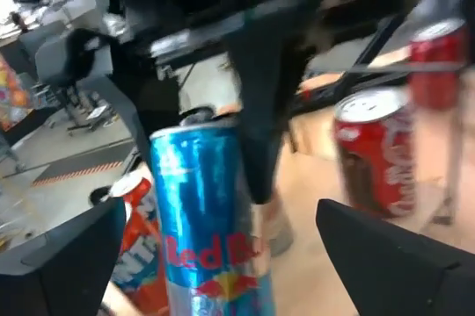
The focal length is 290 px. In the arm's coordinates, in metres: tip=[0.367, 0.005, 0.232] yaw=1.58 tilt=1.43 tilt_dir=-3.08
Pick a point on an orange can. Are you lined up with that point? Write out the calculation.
Orange can: at (137, 276)
Where the gripper would land if it went straight down: (238, 246)
Offset right in the picture ≈ -0.118 m
Offset up in the picture ≈ 0.095 m (as if seen from straight overhead; perspective puts the point's pixel below the landing spot)
Picture right, in the arm's axes = (cos(yaw), sin(yaw)) = (cos(1.58), sin(1.58)) = (-0.009, 1.000)
Picture up, in the arm's axes = (-sin(yaw), cos(yaw)) = (-1.000, -0.009)
Move = offset right · picture right + offset up · picture up = -0.118 · (-0.009, 1.000) + 0.095 · (-1.000, -0.009) = (-0.094, -0.119) m
Target = tip + move = (0.367, 0.005) + (-0.094, -0.119) = (0.273, -0.114) m
Distance to move = √((-0.094)² + (-0.119)²) = 0.152 m
Lined up (within 0.02 m)? 0.152 ≥ 0.02, so no
